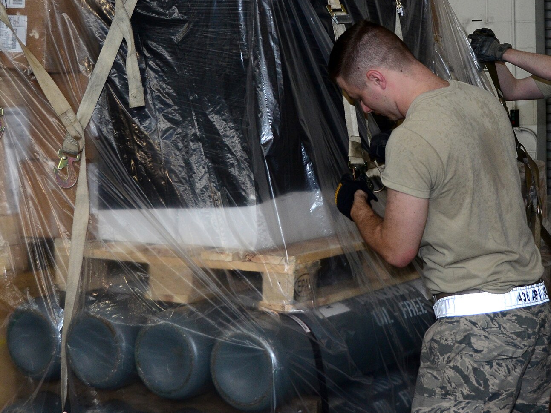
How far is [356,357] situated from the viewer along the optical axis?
7.57ft

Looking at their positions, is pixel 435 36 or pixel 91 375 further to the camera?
pixel 435 36

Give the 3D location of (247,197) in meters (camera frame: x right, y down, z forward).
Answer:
(-0.08, -0.03, 2.27)

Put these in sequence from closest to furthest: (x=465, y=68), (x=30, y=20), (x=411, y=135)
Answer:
(x=411, y=135) < (x=30, y=20) < (x=465, y=68)

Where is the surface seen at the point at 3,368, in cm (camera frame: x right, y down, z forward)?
(-88, 52, 246)

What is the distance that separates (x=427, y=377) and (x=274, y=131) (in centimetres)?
82

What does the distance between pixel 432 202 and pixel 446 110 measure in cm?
25

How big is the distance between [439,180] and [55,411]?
55.0 inches

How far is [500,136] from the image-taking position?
86.5 inches

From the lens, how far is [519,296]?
7.11ft

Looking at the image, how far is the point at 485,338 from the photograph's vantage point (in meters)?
2.12

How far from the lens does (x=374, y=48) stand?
2.16 metres

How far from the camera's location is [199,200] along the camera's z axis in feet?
7.77

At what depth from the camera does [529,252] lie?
2220 millimetres

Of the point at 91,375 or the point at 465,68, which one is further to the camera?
the point at 465,68

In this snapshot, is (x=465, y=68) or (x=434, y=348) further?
(x=465, y=68)

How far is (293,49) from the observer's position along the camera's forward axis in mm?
2336

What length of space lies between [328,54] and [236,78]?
39 centimetres

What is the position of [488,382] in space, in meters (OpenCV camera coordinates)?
(0.57, 0.47, 2.11)

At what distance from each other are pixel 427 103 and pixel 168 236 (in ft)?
2.81

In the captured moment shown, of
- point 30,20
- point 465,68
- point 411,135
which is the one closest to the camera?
point 411,135

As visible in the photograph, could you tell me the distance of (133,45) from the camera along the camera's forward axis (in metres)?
2.35

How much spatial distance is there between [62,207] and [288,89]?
2.73ft
